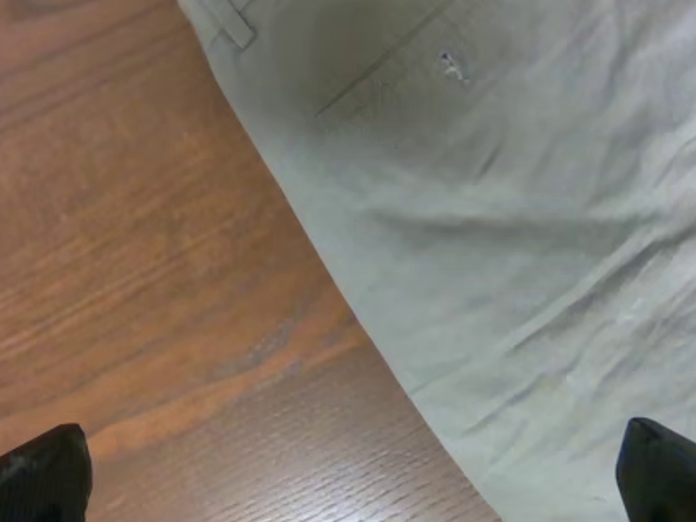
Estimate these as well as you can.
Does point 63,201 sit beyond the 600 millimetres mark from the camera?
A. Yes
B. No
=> B
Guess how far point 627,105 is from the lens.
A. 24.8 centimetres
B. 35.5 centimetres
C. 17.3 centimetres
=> A
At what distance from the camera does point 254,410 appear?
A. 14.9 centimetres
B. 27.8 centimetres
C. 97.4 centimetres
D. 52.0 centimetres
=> B
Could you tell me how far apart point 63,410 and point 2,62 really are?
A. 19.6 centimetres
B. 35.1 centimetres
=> A
